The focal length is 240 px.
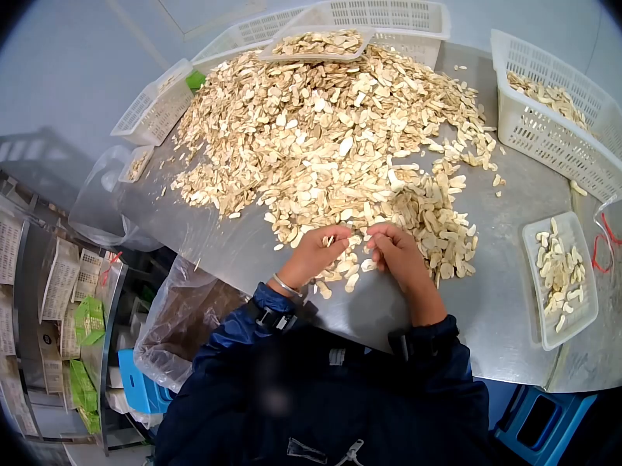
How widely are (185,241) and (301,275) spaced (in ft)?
1.437

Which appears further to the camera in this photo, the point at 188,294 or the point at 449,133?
the point at 188,294

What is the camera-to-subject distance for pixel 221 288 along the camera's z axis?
40.11 inches

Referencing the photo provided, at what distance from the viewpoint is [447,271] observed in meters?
0.384

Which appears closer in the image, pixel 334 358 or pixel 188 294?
pixel 334 358

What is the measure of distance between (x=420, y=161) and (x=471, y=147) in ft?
0.496

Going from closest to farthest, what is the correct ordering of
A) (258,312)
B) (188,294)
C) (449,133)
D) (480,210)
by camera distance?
(258,312) < (480,210) < (449,133) < (188,294)

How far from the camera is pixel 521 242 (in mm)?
353

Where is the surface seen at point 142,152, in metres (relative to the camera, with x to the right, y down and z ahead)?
(-0.934, -0.439, 1.018)

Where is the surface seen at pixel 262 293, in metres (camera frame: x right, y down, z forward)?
(-0.079, 0.098, 0.371)

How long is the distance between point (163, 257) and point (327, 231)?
78.35 inches

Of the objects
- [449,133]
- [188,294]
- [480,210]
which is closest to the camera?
[480,210]

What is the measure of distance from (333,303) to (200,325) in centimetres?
73.8

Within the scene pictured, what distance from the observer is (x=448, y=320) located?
30.4cm

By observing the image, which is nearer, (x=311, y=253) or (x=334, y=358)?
(x=311, y=253)

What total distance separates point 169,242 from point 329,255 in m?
0.555

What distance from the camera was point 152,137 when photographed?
903mm

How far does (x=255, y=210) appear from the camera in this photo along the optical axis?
1.891ft

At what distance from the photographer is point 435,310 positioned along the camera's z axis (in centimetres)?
30.7

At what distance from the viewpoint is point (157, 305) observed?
65.6 cm

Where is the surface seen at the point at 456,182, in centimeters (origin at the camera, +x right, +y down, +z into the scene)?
(31.3, -10.8, 43.3)

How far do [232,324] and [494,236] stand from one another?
1.745 ft

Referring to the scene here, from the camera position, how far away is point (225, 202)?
60.1cm
